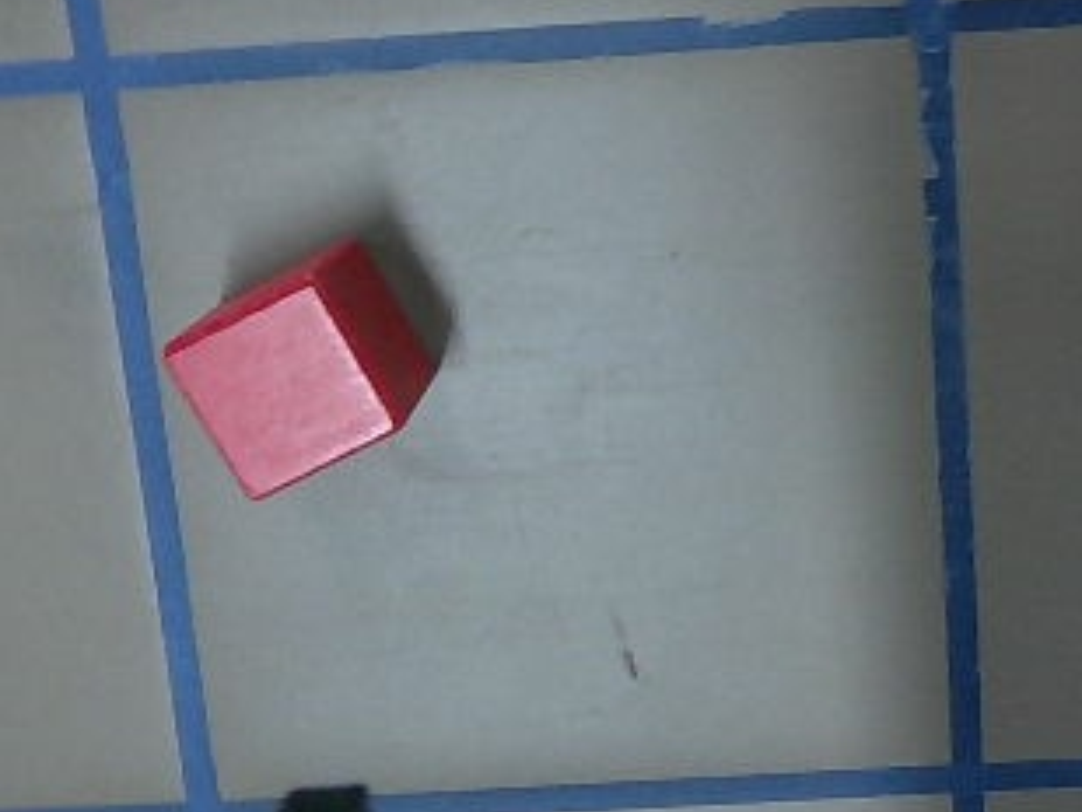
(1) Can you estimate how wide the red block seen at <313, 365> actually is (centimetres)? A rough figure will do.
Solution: That'd be about 6 centimetres.
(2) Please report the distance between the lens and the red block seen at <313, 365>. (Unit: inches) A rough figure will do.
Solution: 17 inches from the camera.
